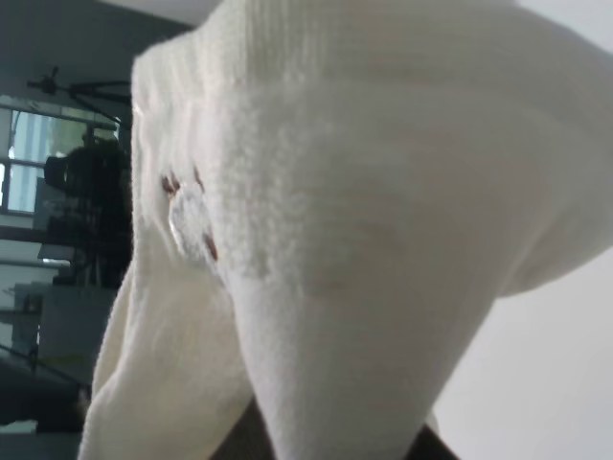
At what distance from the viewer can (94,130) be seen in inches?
109.16

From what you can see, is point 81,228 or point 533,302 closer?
point 533,302

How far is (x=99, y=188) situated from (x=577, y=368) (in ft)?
8.993

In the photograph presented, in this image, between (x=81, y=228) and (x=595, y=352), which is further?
(x=81, y=228)

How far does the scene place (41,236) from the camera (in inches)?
105.20

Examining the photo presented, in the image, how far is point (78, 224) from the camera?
2.730 m

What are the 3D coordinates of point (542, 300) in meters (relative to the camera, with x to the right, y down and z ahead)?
(0.115, 0.034, 0.288)

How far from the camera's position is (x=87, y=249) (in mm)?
2754

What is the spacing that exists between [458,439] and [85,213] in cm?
266.0

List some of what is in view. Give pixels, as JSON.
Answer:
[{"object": "cream-white towel", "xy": [364, 241]}]

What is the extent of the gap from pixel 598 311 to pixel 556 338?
27 mm

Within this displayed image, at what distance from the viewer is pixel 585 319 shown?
268 mm

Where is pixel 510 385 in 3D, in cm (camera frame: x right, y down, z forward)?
(10.4, 8.0, 30.4)

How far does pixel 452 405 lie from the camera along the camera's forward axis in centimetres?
34.5

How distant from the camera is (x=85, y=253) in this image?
2749 mm

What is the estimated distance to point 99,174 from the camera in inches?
108.63

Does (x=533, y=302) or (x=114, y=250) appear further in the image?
(x=114, y=250)

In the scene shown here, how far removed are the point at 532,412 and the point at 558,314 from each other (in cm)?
5.0
